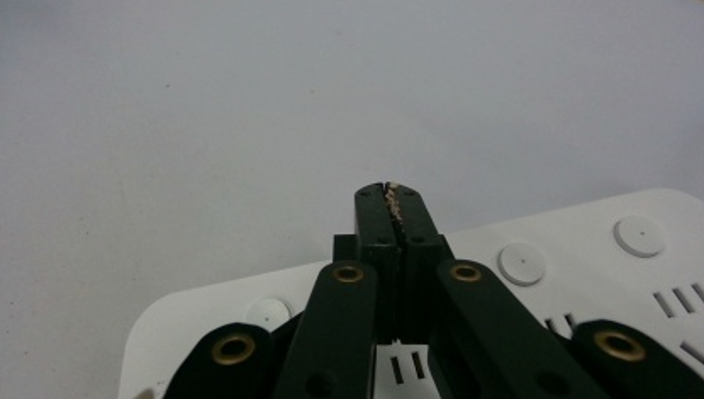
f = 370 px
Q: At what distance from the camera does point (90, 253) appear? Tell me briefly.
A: The camera sees point (90, 253) at a depth of 6.6 in.
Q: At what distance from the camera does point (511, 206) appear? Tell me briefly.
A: The camera sees point (511, 206) at a depth of 6.6 in.
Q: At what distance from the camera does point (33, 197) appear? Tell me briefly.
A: The camera sees point (33, 197) at a depth of 7.3 in.
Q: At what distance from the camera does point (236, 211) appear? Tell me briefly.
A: The camera sees point (236, 211) at a depth of 6.9 in.
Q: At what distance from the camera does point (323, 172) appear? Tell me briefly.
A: The camera sees point (323, 172) at a depth of 7.3 in.
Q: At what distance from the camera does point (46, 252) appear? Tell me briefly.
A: The camera sees point (46, 252) at a depth of 6.7 in.
